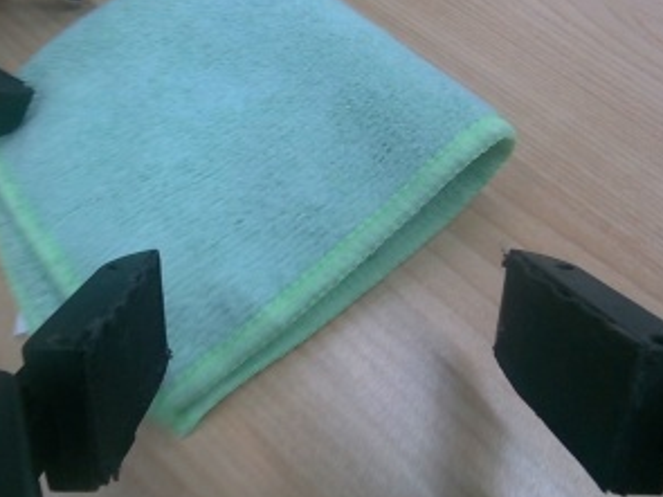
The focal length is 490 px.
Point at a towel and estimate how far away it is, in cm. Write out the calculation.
Pixel: (246, 140)
Edges: (27, 318), (376, 27)
Apparent span = √((376 − 27)² + (318 − 27)²) = 454 px
Physical span ≈ 12.4 cm
Depth = focal length × physical span / apparent span = 490 × 12.4 / 454 = 13.4 cm
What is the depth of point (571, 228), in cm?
13.8
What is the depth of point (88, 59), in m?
0.158
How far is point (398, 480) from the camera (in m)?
0.108
